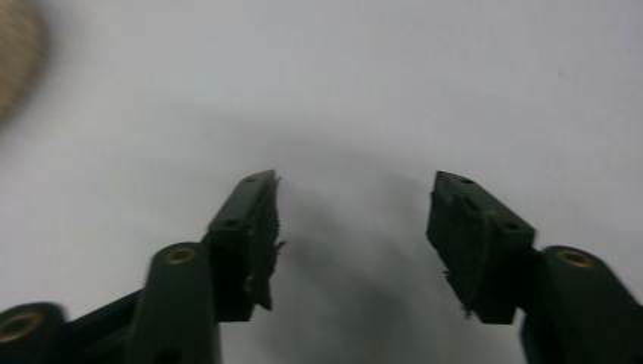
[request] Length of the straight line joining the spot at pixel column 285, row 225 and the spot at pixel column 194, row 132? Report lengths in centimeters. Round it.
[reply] It comes to 6 centimeters.
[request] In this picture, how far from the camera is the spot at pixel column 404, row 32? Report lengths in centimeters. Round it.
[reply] About 17 centimeters from the camera.
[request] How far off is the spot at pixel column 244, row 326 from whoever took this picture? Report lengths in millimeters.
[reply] That's 109 millimeters.
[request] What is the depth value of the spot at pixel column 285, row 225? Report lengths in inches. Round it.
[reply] 5 inches from the camera.
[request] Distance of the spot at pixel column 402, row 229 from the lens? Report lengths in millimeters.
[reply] It's about 126 millimeters away.
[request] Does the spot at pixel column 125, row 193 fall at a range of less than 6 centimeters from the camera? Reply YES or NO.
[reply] NO
